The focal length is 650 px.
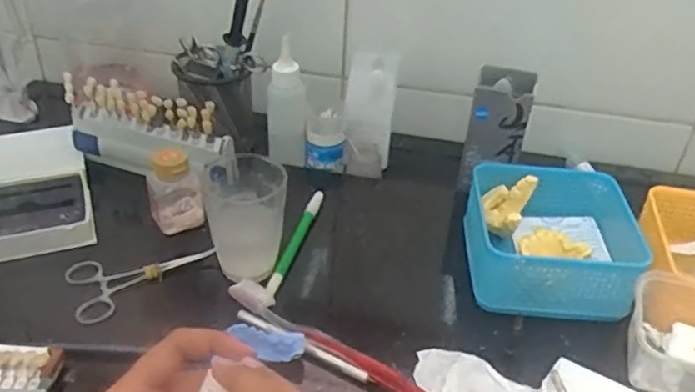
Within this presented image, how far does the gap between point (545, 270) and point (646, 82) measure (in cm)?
34.1

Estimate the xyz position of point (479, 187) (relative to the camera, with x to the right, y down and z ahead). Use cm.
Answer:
(12.4, -0.8, 60.9)

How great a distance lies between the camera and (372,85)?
2.219ft

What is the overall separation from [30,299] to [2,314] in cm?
2.5

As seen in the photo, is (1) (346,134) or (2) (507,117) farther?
(1) (346,134)

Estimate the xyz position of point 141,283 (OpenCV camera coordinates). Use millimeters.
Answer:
(-174, 74, 548)

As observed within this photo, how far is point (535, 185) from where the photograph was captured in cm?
60.1

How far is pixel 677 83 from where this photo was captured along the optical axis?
0.716 meters

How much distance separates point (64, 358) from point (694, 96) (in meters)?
0.679

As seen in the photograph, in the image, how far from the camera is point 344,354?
0.483 m

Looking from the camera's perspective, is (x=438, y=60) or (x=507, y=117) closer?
(x=507, y=117)

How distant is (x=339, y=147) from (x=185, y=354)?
37.8cm

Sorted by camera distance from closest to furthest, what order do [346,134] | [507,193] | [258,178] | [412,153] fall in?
[258,178] < [507,193] < [346,134] < [412,153]

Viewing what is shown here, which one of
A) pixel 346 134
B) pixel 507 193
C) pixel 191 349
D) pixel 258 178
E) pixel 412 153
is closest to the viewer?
pixel 191 349

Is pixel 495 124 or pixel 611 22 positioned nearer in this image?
pixel 495 124

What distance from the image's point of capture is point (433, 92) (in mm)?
752

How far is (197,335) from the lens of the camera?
34.4 cm

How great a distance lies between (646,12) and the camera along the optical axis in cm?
70.2

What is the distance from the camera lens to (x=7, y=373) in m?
0.434

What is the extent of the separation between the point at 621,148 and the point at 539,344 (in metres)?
0.344

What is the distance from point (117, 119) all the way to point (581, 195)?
460 mm

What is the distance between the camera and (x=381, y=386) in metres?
0.470

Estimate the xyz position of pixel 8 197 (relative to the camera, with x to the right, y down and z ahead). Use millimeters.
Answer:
(-311, 1, 597)
